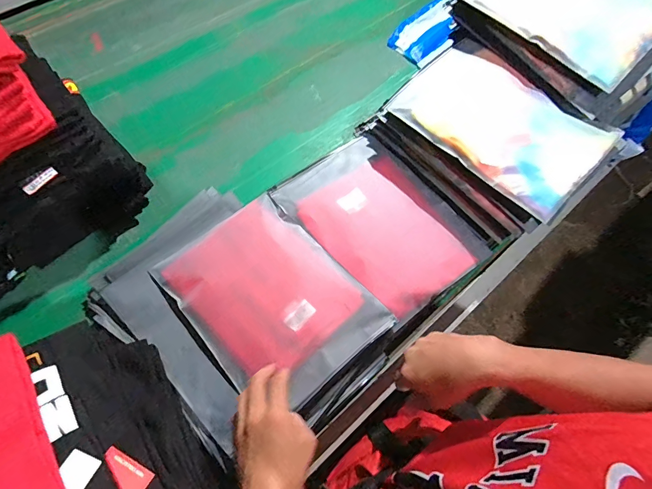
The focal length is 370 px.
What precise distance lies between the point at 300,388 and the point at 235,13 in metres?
0.97

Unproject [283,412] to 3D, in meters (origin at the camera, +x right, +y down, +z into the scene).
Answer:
(-0.045, 0.178, 0.391)

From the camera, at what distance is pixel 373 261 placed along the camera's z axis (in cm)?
65.1

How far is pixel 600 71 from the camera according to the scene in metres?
0.60

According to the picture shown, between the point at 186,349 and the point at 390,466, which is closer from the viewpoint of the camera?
the point at 390,466

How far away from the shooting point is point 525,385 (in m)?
0.39

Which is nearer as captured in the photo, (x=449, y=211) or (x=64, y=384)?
(x=64, y=384)

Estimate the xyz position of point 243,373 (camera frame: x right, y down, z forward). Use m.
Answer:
(-0.123, 0.193, 0.551)

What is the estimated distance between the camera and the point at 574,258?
5.221 feet

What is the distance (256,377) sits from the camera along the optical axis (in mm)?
438

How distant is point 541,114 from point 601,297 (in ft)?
4.13

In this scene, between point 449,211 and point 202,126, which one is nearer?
point 449,211

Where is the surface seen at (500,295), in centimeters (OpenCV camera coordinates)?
(74.1, 21.7, 156.8)

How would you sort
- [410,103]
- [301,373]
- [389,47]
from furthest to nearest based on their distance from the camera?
[389,47] > [410,103] > [301,373]

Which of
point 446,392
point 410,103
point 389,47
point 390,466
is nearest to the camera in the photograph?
point 446,392

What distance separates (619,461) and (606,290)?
1.63m

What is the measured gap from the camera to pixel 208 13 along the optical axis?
0.97 meters

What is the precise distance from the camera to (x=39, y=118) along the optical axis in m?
0.49

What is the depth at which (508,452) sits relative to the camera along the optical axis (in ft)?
1.08

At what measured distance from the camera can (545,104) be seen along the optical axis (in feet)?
2.10

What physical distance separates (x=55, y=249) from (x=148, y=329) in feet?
0.67

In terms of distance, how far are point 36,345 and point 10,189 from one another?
29.9cm

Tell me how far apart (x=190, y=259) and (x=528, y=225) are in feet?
1.86
